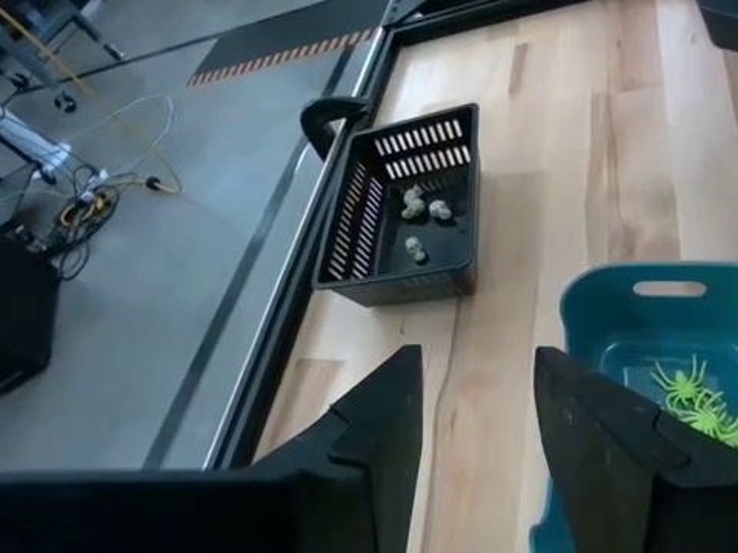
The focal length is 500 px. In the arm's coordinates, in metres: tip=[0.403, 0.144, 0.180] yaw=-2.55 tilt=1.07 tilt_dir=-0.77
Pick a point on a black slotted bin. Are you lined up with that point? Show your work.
Black slotted bin: at (418, 152)
Going straight down, the gripper lands at: (593, 539)
Offset right in the image: about -0.078 m
Offset up in the image: about 0.290 m
Image right, in the arm's axes = (cos(yaw), sin(yaw)) = (cos(-2.55), sin(-2.55)) = (-0.830, -0.558)
Image up, in the arm's axes = (-sin(yaw), cos(yaw)) = (0.558, -0.830)
Move = offset right * image right + offset up * image up = -0.078 * (-0.830, -0.558) + 0.290 * (0.558, -0.830) = (0.227, -0.197) m
Target = tip + move = (0.403, 0.144) + (0.227, -0.197) = (0.630, -0.053) m
Distance to move = sqrt(0.227^2 + (-0.197)^2) = 0.301 m
Lined up (within 0.02 m)? 0.301 >= 0.02, so no
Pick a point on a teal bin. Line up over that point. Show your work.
Teal bin: at (651, 314)
Going straight down, the gripper lands at: (593, 539)
Offset right in the image: about 0.054 m
Offset up in the image: about 0.101 m
Image right, in the arm's axes = (cos(yaw), sin(yaw)) = (cos(-2.55), sin(-2.55)) = (-0.830, -0.558)
Image up, in the arm's axes = (-sin(yaw), cos(yaw)) = (0.558, -0.830)
Move = offset right * image right + offset up * image up = 0.054 * (-0.830, -0.558) + 0.101 * (0.558, -0.830) = (0.012, -0.114) m
Target = tip + move = (0.403, 0.144) + (0.012, -0.114) = (0.415, 0.030) m
Distance to move = sqrt(0.012^2 + (-0.114)^2) = 0.115 m
Lined up before the move (within 0.02 m)? 0.115 >= 0.02, so no
